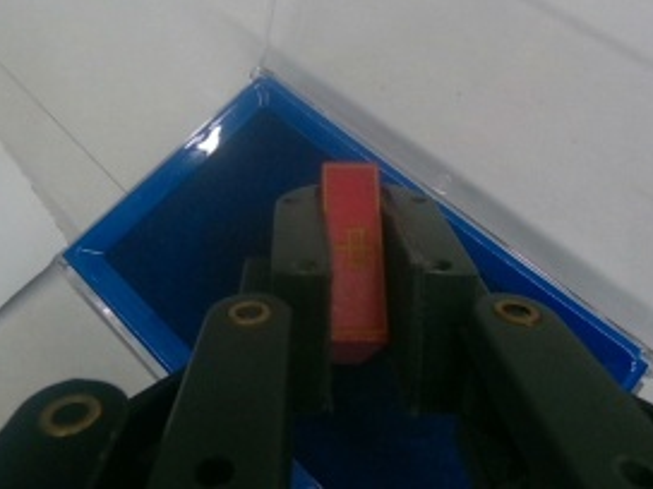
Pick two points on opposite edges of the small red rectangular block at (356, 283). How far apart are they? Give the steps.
Real span ≈ 3.8 cm
Edges: (349, 165), (361, 361)
Apparent span = √((361 − 349)² + (361 − 165)²) = 196 px
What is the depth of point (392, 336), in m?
0.09
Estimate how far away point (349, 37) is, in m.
0.19
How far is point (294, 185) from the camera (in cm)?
15.2
